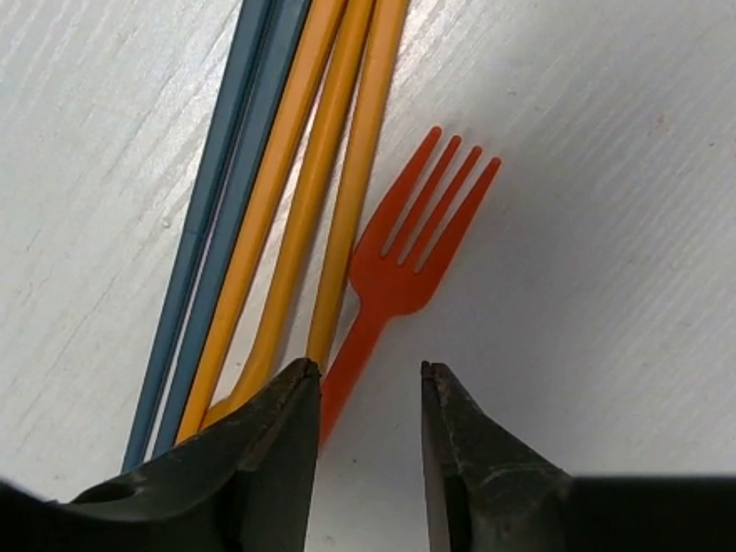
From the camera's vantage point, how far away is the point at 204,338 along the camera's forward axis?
0.569 feet

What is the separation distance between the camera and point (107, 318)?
174mm

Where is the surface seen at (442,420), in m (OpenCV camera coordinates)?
(0.012, 0.023, 0.104)

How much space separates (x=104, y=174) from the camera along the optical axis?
165mm

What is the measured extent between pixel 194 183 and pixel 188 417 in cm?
6.3

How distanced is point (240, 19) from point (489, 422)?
0.349 feet

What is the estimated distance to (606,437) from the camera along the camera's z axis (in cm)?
17.4

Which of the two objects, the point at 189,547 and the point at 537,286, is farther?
the point at 537,286

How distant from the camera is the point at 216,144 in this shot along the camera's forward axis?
160mm

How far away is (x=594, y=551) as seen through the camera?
33mm

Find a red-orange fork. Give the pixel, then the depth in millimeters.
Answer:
(408, 255), 165 millimeters

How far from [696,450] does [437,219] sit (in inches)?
3.77

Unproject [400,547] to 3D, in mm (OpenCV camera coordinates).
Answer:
(10, 79, 186)

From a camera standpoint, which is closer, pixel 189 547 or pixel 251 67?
pixel 189 547

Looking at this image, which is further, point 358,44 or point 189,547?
point 358,44

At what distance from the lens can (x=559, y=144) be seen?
0.157 meters

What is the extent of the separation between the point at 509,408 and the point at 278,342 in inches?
2.52

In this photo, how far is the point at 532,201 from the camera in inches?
6.32
